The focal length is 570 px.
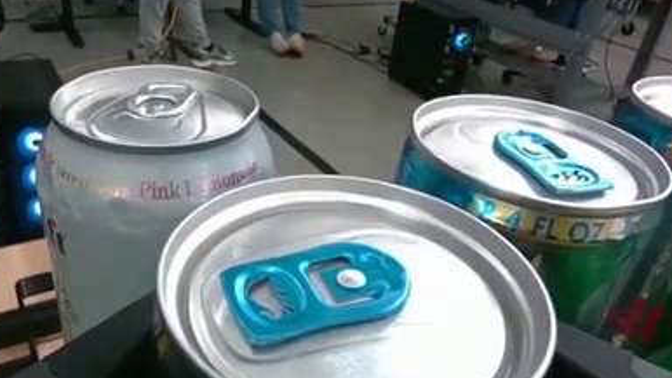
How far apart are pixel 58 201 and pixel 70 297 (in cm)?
3.0

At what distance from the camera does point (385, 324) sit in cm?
7.1

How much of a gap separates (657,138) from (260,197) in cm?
11.1

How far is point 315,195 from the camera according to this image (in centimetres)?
8.9

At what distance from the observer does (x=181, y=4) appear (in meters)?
3.196

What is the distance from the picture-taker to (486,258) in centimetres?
8.4

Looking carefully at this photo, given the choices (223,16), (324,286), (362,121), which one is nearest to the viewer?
(324,286)

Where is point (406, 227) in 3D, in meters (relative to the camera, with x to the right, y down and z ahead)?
(0.011, 0.006, 0.088)

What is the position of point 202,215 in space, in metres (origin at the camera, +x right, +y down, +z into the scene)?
(-0.019, 0.004, 0.080)

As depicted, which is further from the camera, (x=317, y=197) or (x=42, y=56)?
(x=42, y=56)

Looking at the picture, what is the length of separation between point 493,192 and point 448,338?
0.042 meters

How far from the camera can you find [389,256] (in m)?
0.079

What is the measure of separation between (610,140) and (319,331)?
9.1 centimetres

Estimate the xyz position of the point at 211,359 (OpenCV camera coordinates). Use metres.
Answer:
(-0.014, 0.020, 0.063)

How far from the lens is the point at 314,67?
11.661 feet

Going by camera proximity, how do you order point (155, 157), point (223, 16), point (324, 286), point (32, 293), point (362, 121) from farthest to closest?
point (223, 16) → point (362, 121) → point (32, 293) → point (155, 157) → point (324, 286)

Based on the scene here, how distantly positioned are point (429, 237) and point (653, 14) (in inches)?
136.49

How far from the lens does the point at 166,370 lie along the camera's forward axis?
70 mm

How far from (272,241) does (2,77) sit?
6.384 ft

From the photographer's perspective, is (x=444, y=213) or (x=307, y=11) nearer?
(x=444, y=213)

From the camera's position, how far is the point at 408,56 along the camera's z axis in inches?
131.26

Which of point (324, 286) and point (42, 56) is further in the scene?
point (42, 56)

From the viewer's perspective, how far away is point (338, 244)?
79mm
